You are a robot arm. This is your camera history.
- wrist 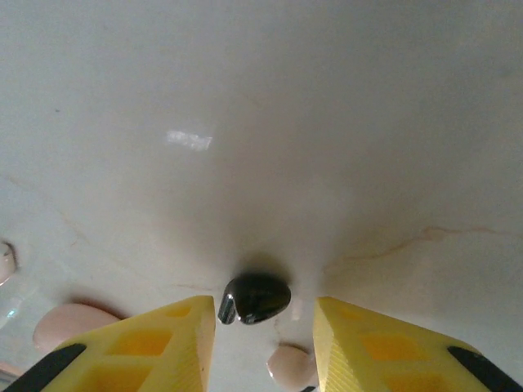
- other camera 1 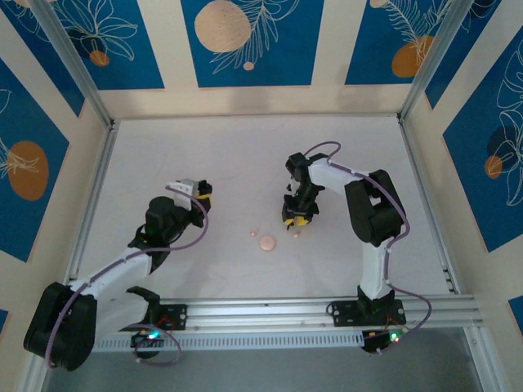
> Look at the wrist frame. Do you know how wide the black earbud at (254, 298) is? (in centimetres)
1.5
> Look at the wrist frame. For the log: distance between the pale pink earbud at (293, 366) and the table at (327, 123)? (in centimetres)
9.1
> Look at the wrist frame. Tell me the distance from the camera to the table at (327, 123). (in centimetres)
6.1
